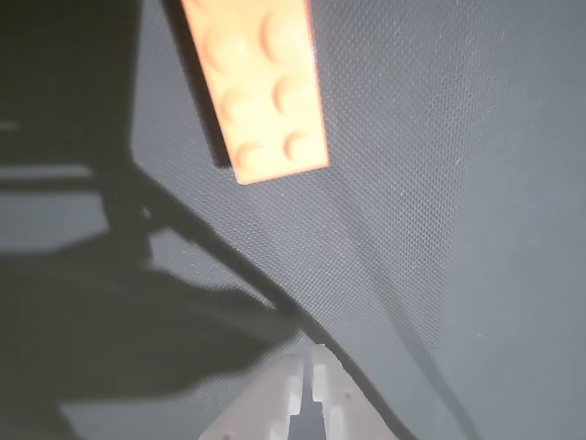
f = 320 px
How far from the camera would you say the spot at pixel (x=338, y=65) is, in centimeters? No need to be exact. Just the number. 7
does the spot at pixel (x=415, y=48) sit closer to the lens than the spot at pixel (x=222, y=353) does
Reply YES or NO. YES
the depth at the spot at pixel (x=73, y=371), in centimeters? No need to be exact. Just the number. 9
Looking at this photo, is the spot at pixel (x=86, y=43) farther from the camera than the spot at pixel (x=238, y=349)? Reply YES or NO. NO
What distance is there between the spot at pixel (x=222, y=353) and the spot at pixel (x=415, y=48), in centimeters? No need to be exact. Just the number. 9
Camera-to-spot at pixel (x=569, y=182) range, in centimeters? No need to be exact. Just the number. 8
